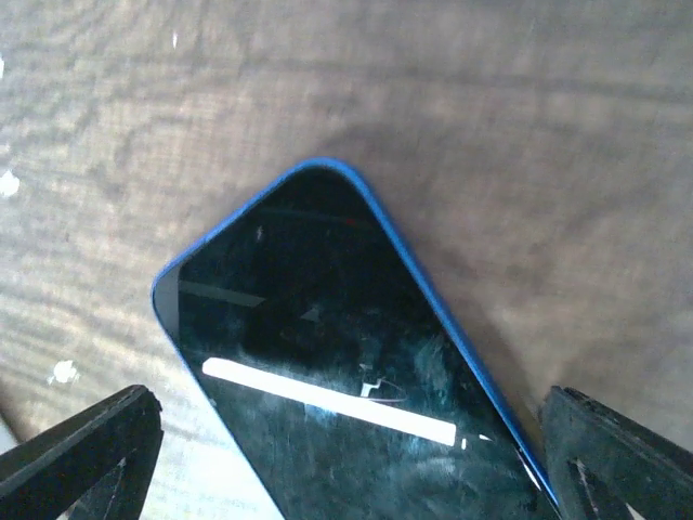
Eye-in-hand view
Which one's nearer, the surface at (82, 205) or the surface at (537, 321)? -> The surface at (537, 321)
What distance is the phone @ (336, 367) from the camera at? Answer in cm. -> 11cm
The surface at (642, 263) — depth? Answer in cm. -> 9cm
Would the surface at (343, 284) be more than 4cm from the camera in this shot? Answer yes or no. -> Yes
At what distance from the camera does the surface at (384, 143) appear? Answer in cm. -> 10cm
